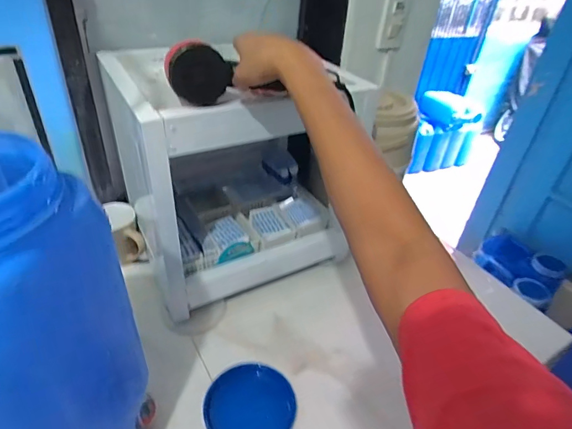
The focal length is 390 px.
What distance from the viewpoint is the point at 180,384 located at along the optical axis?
57.9 centimetres

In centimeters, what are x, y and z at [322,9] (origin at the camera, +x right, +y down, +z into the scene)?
(7.4, -41.6, 79.4)

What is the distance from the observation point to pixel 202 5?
698 mm

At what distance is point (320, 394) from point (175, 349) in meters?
0.24

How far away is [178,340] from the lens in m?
0.64

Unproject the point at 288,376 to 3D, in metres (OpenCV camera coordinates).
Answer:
(0.004, 0.251, 0.608)

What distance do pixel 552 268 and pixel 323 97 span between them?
6.133ft

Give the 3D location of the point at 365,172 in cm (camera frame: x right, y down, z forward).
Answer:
(6.9, -3.7, 34.3)

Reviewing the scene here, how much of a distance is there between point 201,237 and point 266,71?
365 millimetres

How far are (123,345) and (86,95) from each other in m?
0.44

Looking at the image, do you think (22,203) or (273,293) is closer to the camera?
(22,203)

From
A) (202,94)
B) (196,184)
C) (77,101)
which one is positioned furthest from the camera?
(196,184)

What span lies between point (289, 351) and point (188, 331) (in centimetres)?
16.9

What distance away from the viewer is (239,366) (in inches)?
22.01

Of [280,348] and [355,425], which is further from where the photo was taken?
[280,348]

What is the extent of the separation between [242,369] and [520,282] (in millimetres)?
1539

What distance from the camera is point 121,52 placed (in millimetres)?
645

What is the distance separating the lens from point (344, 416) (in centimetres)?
57.0

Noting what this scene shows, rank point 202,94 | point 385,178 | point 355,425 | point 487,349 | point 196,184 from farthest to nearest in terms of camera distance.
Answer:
point 196,184, point 355,425, point 202,94, point 385,178, point 487,349

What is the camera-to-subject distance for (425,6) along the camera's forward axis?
83.6 cm

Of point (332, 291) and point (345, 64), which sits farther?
point (345, 64)

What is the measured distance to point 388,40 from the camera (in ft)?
2.76

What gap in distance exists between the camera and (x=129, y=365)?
0.40m
